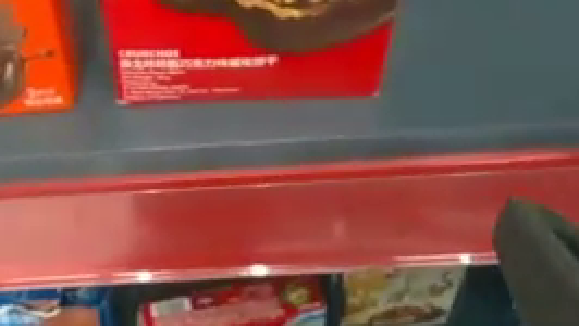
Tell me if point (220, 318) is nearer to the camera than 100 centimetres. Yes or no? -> yes
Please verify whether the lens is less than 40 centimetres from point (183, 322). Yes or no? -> no
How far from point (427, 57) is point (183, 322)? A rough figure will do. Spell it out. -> thirty-three centimetres
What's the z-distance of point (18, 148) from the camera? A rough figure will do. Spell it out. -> twenty-three centimetres
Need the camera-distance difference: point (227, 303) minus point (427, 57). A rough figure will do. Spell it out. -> twenty-seven centimetres
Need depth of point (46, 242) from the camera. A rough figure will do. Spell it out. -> twenty-three centimetres
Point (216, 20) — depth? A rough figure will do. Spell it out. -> twenty-three centimetres
